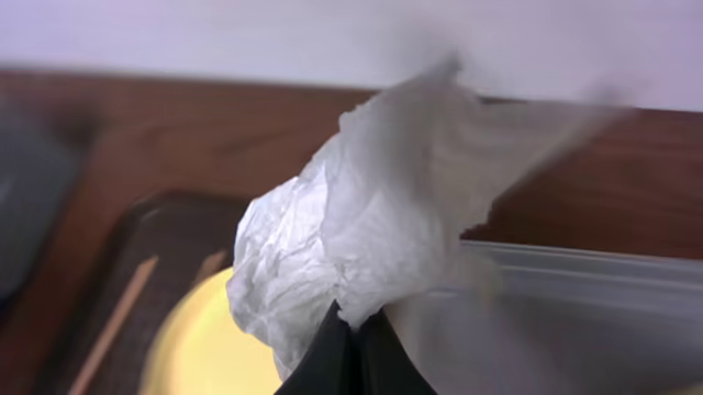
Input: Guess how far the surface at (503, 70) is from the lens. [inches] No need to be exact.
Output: Roughly 14 inches.
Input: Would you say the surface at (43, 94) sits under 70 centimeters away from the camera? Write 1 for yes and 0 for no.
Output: 1
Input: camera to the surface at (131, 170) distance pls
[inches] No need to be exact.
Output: Roughly 16 inches from the viewpoint.
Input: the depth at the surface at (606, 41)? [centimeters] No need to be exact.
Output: The surface at (606, 41) sits about 31 centimeters away.
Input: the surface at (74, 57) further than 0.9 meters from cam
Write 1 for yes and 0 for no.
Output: 0
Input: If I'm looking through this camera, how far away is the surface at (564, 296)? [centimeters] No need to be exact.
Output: 31 centimeters or so.
